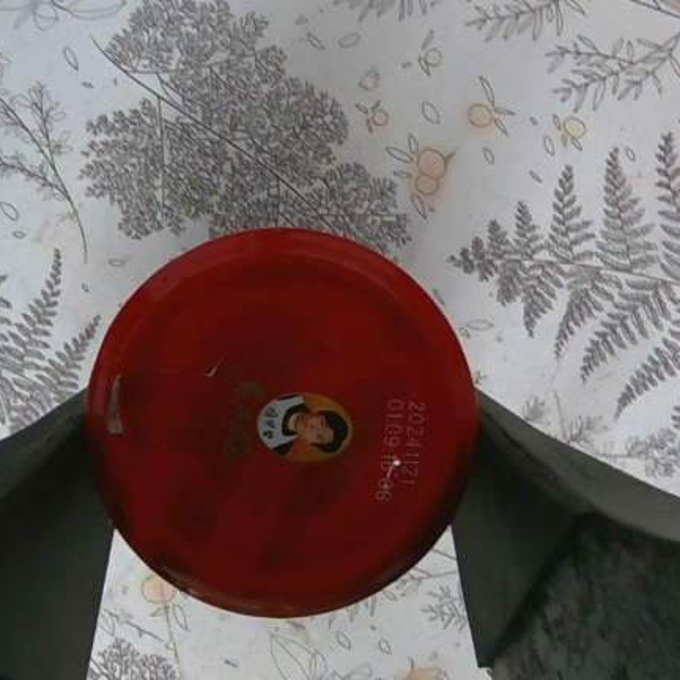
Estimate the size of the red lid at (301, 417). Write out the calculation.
Physical size: about 6.4 cm
Edges: (95, 463), (472, 380)
Size in the image = sqrt((472 - 95)^2 + (463 - 380)^2) = 386 px
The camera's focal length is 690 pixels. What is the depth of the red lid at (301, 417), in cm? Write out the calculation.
Distance from the camera = focal length * physical size / size in the image = 690 * 6.4 / 386 = 11.4 cm
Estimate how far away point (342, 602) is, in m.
0.114
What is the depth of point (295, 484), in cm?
11.1
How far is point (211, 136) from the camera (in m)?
0.244
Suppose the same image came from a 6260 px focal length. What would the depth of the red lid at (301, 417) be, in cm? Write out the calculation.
Distance from the camera = focal length * physical size / size in the image = 6260 * 6.4 / 386 = 103.8 cm
